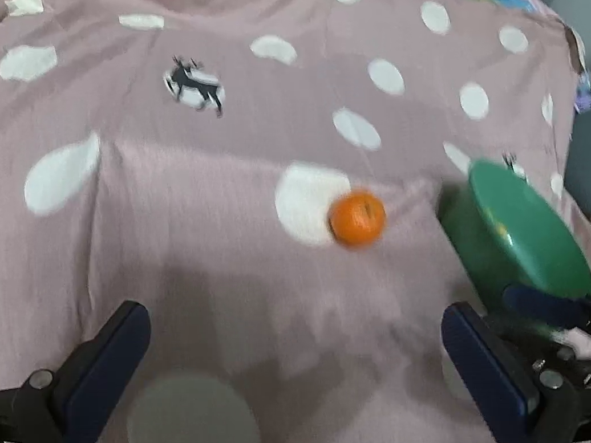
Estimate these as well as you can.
83 millimetres wide hole, the orange pass or not
Write 1 for yes and 0 for no. -> 1
Tell me: the orange or the green bowl, which is nearer the camera? Answer in a sentence. -> From the camera's viewpoint, the closer of the orange and the green bowl is the orange.
Tell me the distance between the orange at pixel x=357, y=216 and the green bowl at pixel x=519, y=242. Answer in a sentence. -> The green bowl at pixel x=519, y=242 lies at a distance from the orange at pixel x=357, y=216 of about 269 millimetres.
